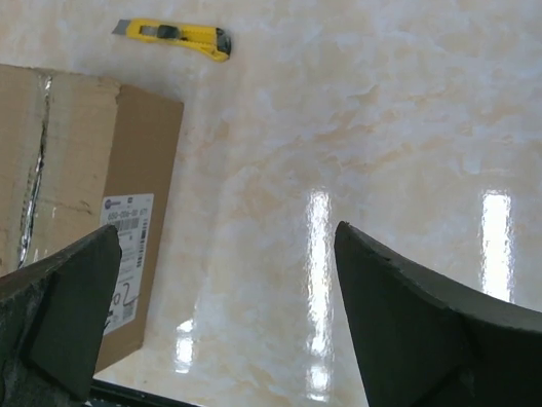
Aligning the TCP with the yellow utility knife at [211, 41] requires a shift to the left.
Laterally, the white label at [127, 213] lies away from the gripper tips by 0.095 meters left.
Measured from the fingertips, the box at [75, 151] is 0.240 meters away.
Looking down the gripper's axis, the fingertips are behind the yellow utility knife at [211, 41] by 0.282 meters.
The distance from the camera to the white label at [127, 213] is 0.363 meters.
